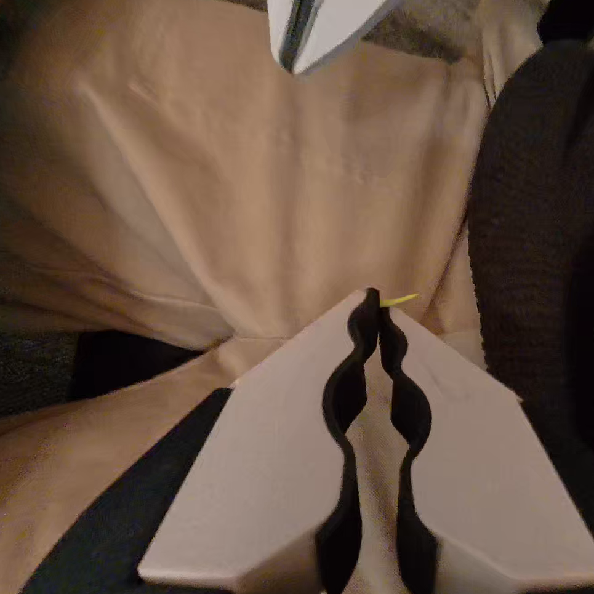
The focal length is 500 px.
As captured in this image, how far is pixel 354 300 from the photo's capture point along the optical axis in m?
0.129

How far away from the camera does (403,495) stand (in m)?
0.072

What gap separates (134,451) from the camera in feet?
0.737

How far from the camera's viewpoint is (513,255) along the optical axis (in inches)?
8.48

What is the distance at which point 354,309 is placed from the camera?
12.5 centimetres

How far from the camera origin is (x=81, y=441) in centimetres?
23.6
